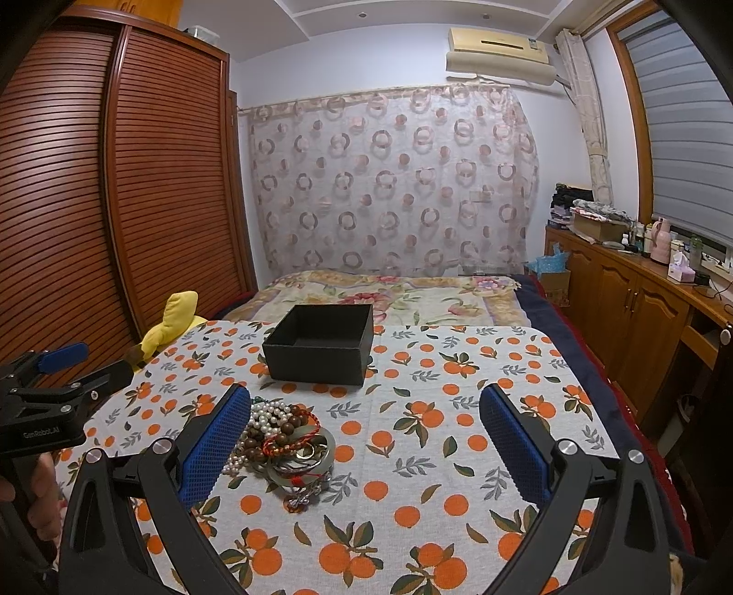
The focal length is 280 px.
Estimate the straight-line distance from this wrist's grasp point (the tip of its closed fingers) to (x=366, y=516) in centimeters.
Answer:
14.5

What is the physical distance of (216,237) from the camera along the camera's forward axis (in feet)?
3.91

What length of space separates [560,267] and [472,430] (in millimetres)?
1839

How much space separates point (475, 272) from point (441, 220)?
501 millimetres

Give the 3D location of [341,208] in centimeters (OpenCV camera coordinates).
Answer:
(-18.6, -79.2, 212.3)

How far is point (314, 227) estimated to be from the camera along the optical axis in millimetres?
2213

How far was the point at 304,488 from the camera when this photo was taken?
0.20 m

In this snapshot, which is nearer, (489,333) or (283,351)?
(283,351)

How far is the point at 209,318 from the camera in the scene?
3.766ft

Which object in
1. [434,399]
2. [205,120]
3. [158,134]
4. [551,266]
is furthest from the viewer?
[551,266]

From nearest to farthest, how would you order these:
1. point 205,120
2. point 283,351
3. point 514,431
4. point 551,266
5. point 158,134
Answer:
point 514,431 → point 283,351 → point 158,134 → point 205,120 → point 551,266

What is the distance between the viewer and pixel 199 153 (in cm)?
97.3

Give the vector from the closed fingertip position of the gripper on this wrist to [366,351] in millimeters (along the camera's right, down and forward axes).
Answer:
(2, 20, 247)

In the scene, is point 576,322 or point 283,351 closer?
point 283,351

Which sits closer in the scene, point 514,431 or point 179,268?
point 514,431

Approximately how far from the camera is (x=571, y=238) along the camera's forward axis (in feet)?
4.92

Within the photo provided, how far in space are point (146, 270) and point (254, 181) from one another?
165.0cm

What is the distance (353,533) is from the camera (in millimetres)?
171

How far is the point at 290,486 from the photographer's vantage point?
0.20 metres

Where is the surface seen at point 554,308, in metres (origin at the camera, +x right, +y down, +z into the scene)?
(0.844, -0.002, 1.053)

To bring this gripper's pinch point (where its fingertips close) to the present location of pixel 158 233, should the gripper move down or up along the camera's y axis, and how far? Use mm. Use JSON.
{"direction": "up", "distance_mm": 319}

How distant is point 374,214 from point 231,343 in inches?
72.84

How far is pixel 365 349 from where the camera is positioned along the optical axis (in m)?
0.37

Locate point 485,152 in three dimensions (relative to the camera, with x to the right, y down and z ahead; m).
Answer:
(0.907, -1.180, 1.746)

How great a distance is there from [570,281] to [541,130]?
1.22m

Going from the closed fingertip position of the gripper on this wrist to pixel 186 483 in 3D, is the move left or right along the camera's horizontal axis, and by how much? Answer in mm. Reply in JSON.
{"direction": "left", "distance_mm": 51}

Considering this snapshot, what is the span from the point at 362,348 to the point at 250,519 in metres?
0.23
